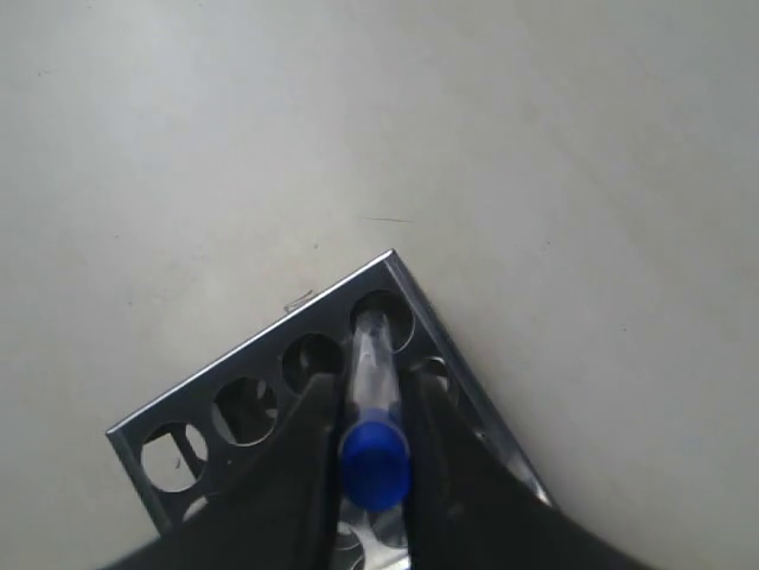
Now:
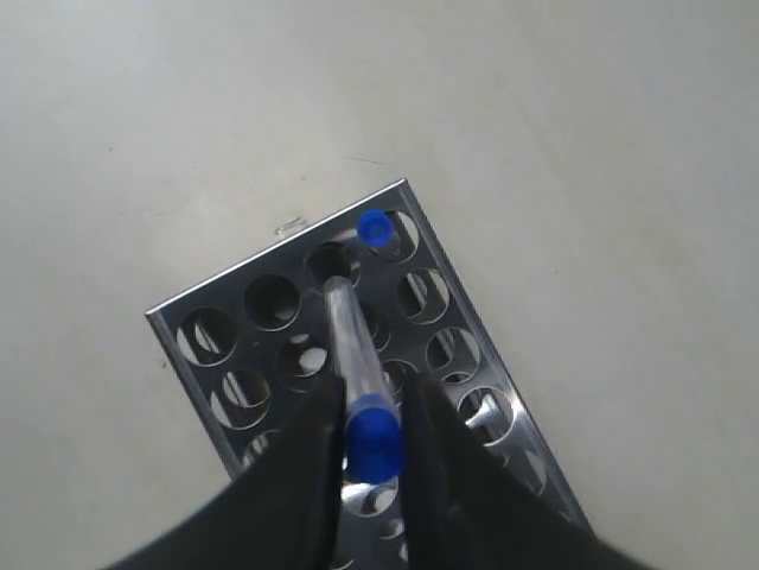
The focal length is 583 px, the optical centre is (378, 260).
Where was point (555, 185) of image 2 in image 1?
[612, 224]
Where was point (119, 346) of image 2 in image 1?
hidden
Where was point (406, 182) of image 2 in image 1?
[394, 254]
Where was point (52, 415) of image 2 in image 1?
[70, 522]
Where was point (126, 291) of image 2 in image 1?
[137, 385]
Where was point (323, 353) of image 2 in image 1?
hidden
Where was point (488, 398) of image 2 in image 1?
hidden
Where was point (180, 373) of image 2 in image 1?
[147, 500]
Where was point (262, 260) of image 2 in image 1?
[232, 361]
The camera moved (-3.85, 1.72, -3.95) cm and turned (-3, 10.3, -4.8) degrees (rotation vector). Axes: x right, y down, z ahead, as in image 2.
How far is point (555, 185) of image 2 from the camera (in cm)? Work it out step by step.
In image 1: (612, 224)
Lens distortion: small
With the camera's turn undone = (612, 224) rotated by (3, -10.3, 4.8) degrees = (501, 210)
Disparity in x = 501 - 555 = -54 px
Pixels from centre = 501 - 378 = 123 px
Depth = (focal length * move right - pixels from centre * move ahead) / disparity = (583 * (-3.85) - 123 * (-3.95)) / (-54) = (-2244.55 - (-485.85)) / (-54) = -1758.7 / (-54) = 32.6 cm
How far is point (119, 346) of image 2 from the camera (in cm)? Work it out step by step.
In image 1: hidden, so can't triangulate
Depth: about 28.8 cm
